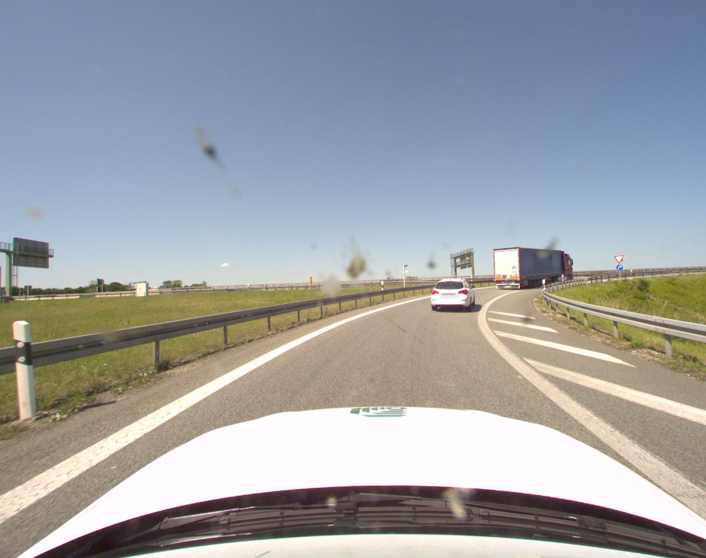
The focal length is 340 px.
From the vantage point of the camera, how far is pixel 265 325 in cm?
1164

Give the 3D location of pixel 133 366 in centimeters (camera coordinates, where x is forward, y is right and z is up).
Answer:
(646, -393, -156)

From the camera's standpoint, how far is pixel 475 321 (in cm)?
1177

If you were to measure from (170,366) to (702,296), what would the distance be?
5111cm

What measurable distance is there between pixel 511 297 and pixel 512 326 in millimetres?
13772

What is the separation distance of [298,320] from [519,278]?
84.9 ft

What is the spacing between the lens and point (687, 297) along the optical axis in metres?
34.5

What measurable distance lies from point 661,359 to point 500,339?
3040mm

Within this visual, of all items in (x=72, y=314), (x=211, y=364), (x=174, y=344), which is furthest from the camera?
(x=72, y=314)

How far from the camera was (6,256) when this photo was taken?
53.1 metres

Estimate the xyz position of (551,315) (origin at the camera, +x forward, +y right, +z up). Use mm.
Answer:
(13333, 7975, -1460)

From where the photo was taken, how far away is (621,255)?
38.4 m

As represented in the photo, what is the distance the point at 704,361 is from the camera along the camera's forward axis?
6117 mm

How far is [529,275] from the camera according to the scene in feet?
108

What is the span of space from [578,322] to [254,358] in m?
10.5

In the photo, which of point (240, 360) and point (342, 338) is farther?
point (342, 338)

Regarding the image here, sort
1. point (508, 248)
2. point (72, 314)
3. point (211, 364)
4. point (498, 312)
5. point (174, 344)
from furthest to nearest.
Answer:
point (508, 248) > point (72, 314) > point (498, 312) > point (174, 344) > point (211, 364)

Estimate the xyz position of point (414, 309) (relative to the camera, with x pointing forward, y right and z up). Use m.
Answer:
(16.34, 3.00, -1.43)

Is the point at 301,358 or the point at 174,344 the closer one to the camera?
the point at 301,358

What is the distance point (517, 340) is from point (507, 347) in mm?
1126

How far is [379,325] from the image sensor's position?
35.7 feet

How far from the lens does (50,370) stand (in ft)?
21.1

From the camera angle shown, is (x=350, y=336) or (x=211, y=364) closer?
(x=211, y=364)
